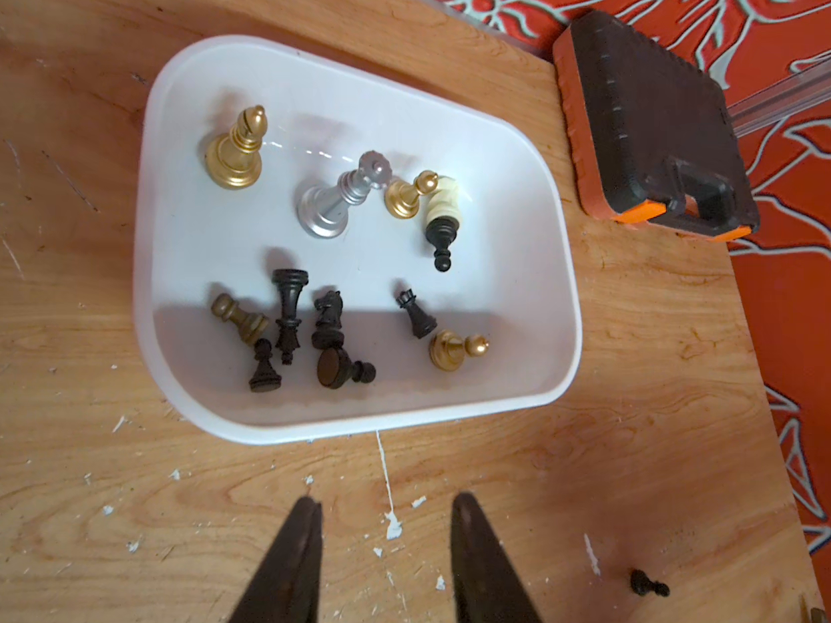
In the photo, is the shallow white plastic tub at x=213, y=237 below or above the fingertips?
above

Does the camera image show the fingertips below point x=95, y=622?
no

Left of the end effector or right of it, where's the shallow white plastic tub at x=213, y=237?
left

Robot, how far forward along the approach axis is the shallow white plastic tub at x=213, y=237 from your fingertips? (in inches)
approximately 6.0 in

